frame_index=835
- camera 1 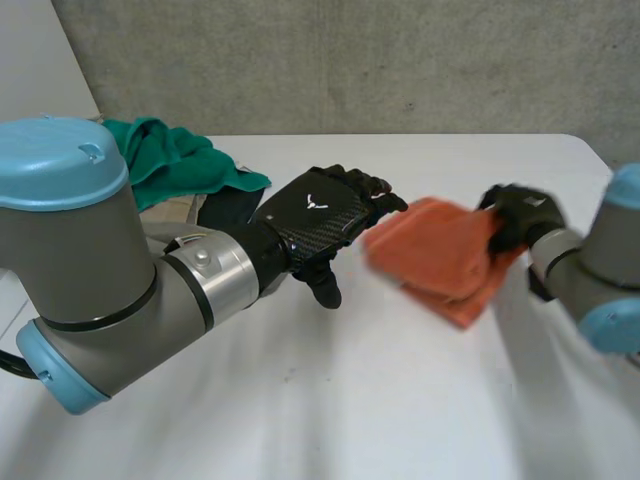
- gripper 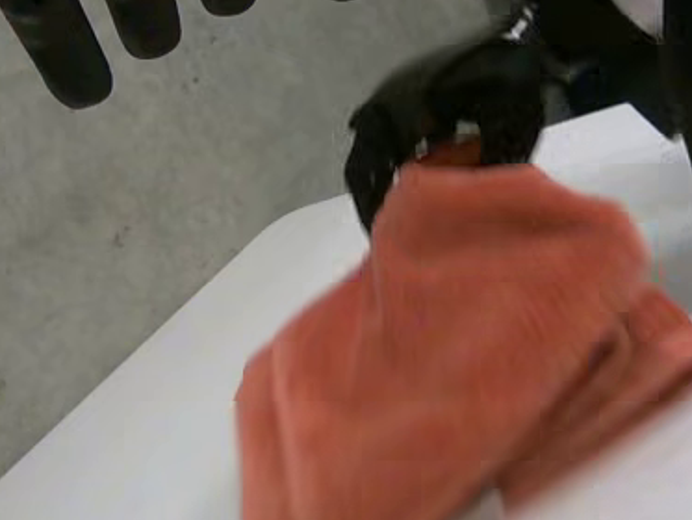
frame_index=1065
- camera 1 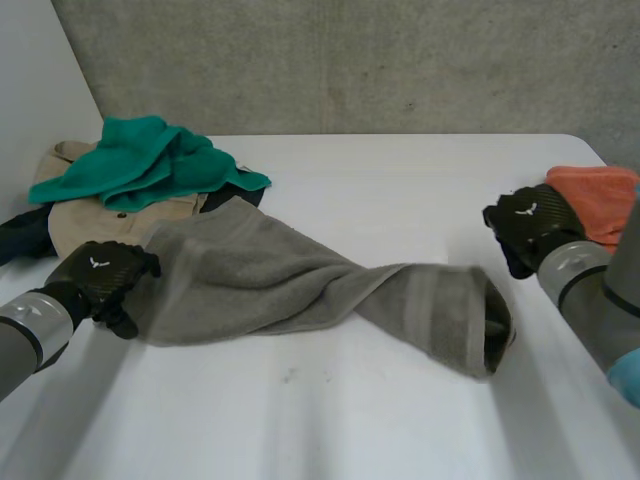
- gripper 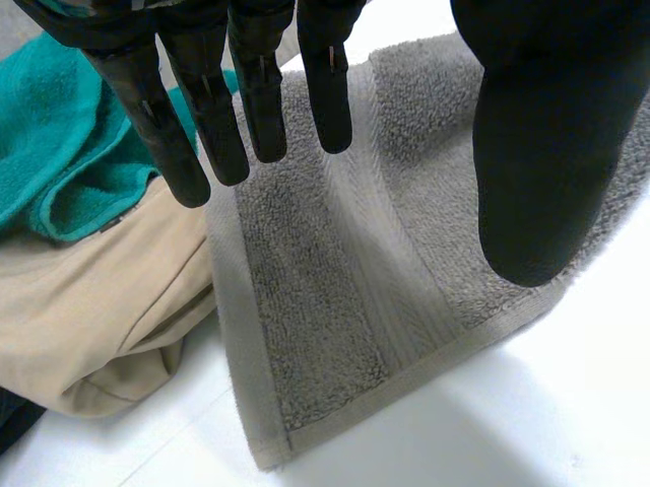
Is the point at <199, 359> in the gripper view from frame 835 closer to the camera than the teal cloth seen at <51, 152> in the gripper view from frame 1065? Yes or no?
no
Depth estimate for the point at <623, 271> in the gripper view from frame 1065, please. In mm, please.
151mm
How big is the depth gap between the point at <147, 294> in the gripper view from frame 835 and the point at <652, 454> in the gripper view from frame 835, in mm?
519mm
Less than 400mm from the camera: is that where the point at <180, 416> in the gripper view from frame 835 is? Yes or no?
no
